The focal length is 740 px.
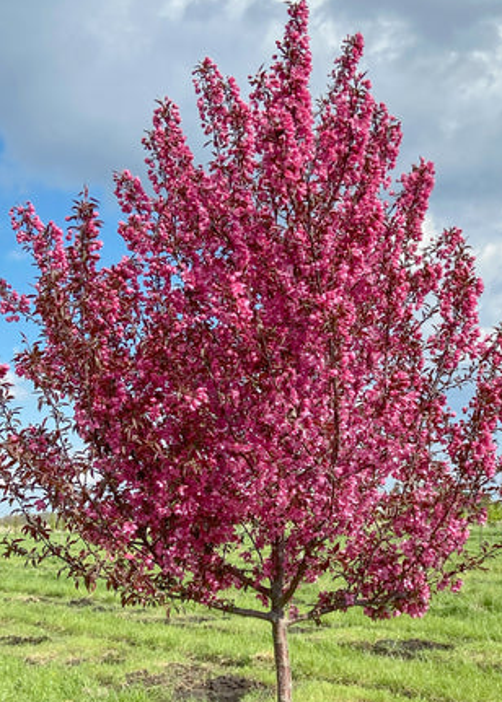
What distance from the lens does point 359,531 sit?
4365 mm

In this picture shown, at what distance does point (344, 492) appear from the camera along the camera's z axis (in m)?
4.07

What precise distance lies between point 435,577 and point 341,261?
6.99 feet

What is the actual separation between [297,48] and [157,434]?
2.43 metres

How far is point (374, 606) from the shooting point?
4453mm

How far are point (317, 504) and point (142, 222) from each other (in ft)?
6.74

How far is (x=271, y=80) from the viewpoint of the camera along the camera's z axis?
15.1 feet

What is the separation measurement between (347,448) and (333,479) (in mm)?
275

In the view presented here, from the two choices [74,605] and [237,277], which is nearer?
[237,277]

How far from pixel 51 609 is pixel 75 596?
374cm

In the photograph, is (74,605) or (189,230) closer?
(189,230)

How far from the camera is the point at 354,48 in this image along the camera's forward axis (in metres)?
4.86

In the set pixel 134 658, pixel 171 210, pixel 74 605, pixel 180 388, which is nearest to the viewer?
pixel 180 388

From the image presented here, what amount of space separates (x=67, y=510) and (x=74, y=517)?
0.06 m

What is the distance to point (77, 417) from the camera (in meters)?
4.28

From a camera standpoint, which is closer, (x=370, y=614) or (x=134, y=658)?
(x=370, y=614)

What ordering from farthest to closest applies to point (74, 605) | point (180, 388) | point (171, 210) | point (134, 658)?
point (74, 605)
point (134, 658)
point (171, 210)
point (180, 388)

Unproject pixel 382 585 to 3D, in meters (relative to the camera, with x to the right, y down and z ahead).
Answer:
(0.80, 1.43, 4.36)

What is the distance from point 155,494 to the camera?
414 cm

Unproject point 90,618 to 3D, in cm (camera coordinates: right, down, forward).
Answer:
(-423, 702, 1899)

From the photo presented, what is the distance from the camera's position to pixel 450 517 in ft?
14.4

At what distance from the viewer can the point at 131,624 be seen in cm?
1799

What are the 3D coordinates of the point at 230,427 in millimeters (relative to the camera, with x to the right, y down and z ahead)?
(-115, 435, 4172)
